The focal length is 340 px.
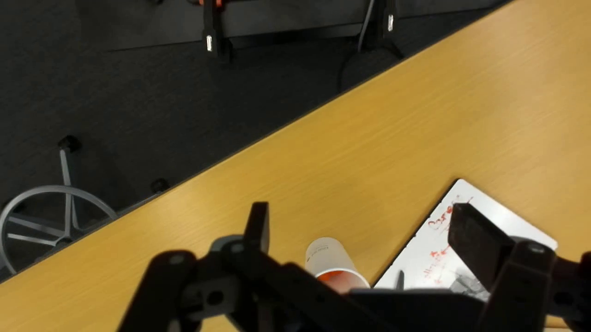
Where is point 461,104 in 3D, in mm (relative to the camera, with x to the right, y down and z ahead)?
(220, -86, 454)

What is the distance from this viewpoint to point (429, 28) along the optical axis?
1388 millimetres

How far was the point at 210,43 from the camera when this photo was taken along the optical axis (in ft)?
1.40

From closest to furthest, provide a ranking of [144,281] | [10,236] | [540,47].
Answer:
[144,281] → [540,47] → [10,236]

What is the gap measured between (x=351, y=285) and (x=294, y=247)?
0.10m

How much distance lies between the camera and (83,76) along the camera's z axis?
1.44m

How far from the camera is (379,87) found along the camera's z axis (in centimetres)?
44.5

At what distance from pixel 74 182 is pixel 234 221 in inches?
53.81

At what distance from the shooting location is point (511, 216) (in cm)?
49.9

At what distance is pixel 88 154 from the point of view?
1.52 metres

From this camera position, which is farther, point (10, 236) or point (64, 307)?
point (10, 236)

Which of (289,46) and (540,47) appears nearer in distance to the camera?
(540,47)

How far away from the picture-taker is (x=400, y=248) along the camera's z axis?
1.681ft

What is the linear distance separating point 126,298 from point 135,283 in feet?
0.10

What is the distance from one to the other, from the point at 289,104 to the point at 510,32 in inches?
42.72

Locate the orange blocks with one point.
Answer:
(332,275)

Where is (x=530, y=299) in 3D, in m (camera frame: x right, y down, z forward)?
(0.058, 0.033, 0.084)

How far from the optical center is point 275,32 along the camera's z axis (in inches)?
18.06
